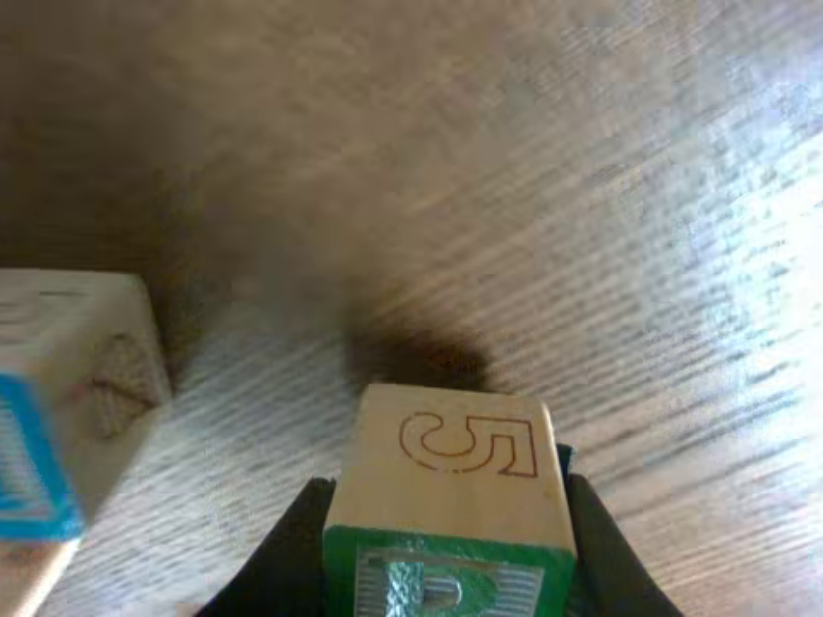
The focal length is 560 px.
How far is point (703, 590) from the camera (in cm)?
12.8
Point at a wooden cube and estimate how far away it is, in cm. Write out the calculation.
Pixel: (448, 528)
Endpoints: (333, 500), (564, 500)
Span in the image = 564 - 333 = 231 px
Physical span ≈ 3.1 cm
Depth = focal length * physical span / span in the image = 560 * 3.1 / 231 = 7.5 cm
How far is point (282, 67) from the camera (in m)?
0.080
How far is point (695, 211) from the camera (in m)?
0.087
